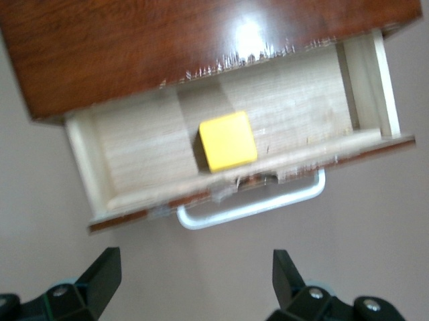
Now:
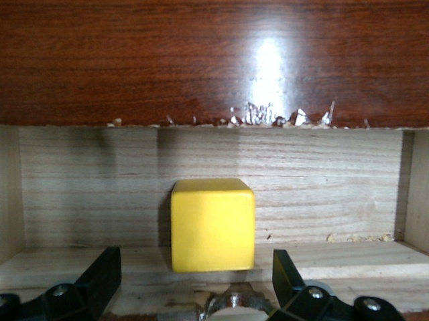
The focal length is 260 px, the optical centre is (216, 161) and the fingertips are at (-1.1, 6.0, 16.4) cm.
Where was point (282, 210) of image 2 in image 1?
[271, 128]
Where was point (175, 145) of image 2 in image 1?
[192, 105]
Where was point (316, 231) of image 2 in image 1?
[298, 137]
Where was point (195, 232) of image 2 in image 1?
[218, 143]
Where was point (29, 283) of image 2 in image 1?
[132, 201]
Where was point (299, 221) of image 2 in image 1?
[285, 133]
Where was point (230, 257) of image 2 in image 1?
[243, 153]
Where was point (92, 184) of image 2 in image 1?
[148, 143]
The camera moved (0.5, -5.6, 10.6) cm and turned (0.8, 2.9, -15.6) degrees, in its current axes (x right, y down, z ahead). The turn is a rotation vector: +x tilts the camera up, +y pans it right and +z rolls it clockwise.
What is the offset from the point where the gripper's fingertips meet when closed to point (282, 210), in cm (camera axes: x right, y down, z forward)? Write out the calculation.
Same point in image 1: (271, 128)
Lens distortion: small
With the camera's turn undone = (271, 128) rotated by (-0.8, -2.9, 15.6) degrees = (264, 146)
Disparity in y = 146 - 210 = -64 px
Pixels from centre = 146 - 161 = -15 px
Depth = (focal length * move down - pixels from centre * move ahead) / disparity = (260 * (-5.6) - (-15) * 10.6) / (-64) = (-1456 - (-159)) / (-64) = -1297 / (-64) = 20.3 cm
Right of the camera = (x - centre x) * depth / focal length = (282 - 216) * 20.3 / 260 = 5.2 cm
Down from the camera = (y - centre y) * depth / focal length = (210 - 161) * 20.3 / 260 = 3.8 cm
From the fingertips = (right, down, depth) - fingertips = (5.2, 3.8, 20.3) - (-1.1, 6.0, 16.4) = (6.3, -2.2, 3.9) cm
Between the fingers? no
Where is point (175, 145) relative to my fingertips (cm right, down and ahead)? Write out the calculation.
Same point in image 1: (192, 105)
Lens distortion: small
With the camera's turn undone = (192, 105) rotated by (-0.8, -2.9, 15.6) degrees = (194, 102)
Disparity in y = 102 - 145 = -43 px
Pixels from centre = 102 - 161 = -59 px
Depth = (focal length * move down - pixels from centre * move ahead) / disparity = (260 * (-5.6) - (-59) * 10.6) / (-43) = (-1456 - (-625.4)) / (-43) = -830.6 / (-43) = 19.3 cm
Right of the camera = (x - centre x) * depth / focal length = (175 - 216) * 19.3 / 260 = -3.0 cm
Down from the camera = (y - centre y) * depth / focal length = (145 - 161) * 19.3 / 260 = -1.2 cm
From the fingertips = (right, down, depth) - fingertips = (-3.0, -1.2, 19.3) - (-1.1, 6.0, 16.4) = (-1.9, -7.2, 2.9) cm
Between the fingers? no
